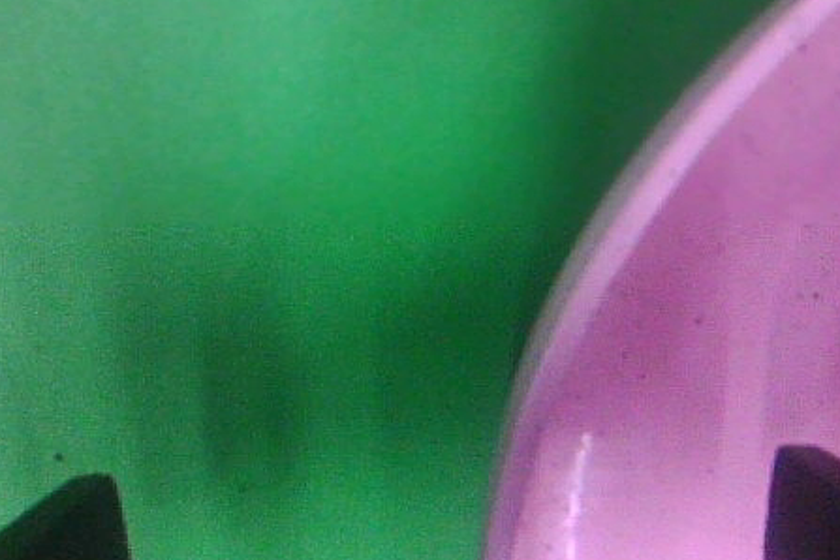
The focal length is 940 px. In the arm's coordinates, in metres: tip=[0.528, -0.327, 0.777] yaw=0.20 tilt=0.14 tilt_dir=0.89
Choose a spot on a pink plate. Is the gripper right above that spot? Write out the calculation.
Pink plate: at (797, 271)
Where the gripper would land: (417, 477)
Error right in the picture ≈ 0.050 m
Error up in the picture ≈ 0.031 m
Picture right, in the arm's axes = (cos(yaw), sin(yaw)) = (cos(0.20), sin(0.20)) = (0.980, 0.199)
Picture up, in the arm's axes = (-sin(yaw), cos(yaw)) = (-0.199, 0.980)
Move = error right × picture right + error up × picture up = 0.050 × (0.980, 0.199) + 0.031 × (-0.199, 0.980) = (0.043, 0.040) m
New position = tip + move = (0.528, -0.327) + (0.043, 0.040) = (0.571, -0.287) m
Length of the move = √(0.043² + 0.040²) = 0.059 m
Lined up (within 0.02 m)? 0.059 ≥ 0.02, so no
